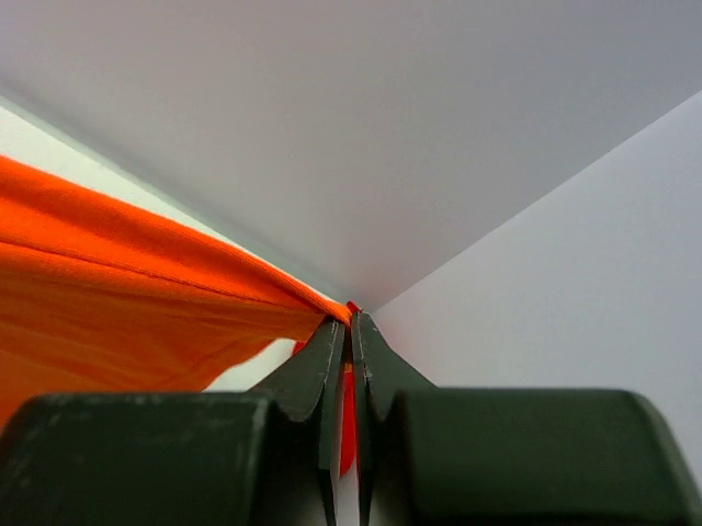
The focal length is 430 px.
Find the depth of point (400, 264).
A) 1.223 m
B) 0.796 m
B
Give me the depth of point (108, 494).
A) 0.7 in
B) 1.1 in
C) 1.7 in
B
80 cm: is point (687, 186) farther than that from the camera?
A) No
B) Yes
A
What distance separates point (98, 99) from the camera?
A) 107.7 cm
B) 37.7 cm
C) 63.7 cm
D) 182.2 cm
C
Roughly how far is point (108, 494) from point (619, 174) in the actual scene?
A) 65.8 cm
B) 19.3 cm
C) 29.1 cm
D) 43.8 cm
A
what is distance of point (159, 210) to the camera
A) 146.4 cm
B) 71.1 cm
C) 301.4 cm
B
